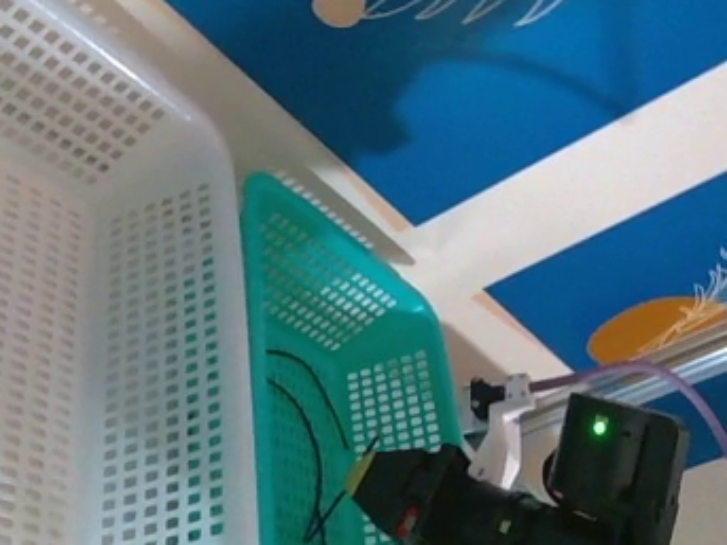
How much distance separates the camera from the point at (501, 408)? Answer in cm.
Answer: roughly 53.9 cm
Using depth, how far is the white basket at (170, 225) from the point at (121, 240)? Answer in cm.
Answer: roughly 3.8 cm
What's the depth to the point at (725, 189)? Answer in cm.
Answer: roughly 76.5 cm
Find which of the point at (632, 96) and the white basket at (170, 225) lies farther from the camera.
Answer: the point at (632, 96)
